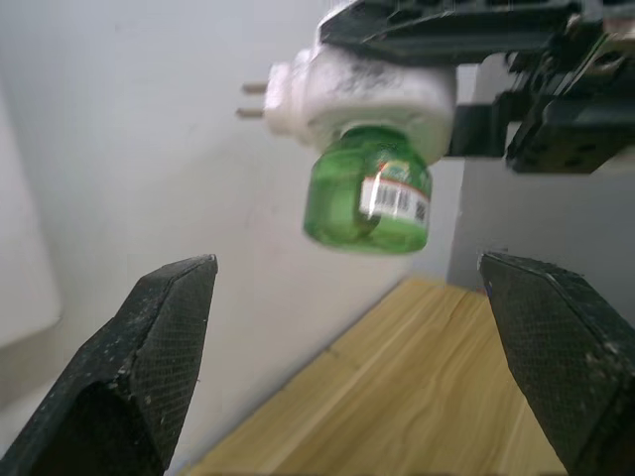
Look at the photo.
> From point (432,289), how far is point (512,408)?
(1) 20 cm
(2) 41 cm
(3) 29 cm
1
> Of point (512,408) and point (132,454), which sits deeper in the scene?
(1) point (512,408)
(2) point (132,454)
1
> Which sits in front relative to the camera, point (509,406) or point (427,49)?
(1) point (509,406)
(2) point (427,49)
2
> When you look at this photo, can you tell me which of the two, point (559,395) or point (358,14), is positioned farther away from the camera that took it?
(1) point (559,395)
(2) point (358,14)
2
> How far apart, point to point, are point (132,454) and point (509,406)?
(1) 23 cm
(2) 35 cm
2
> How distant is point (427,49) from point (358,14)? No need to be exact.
2 cm
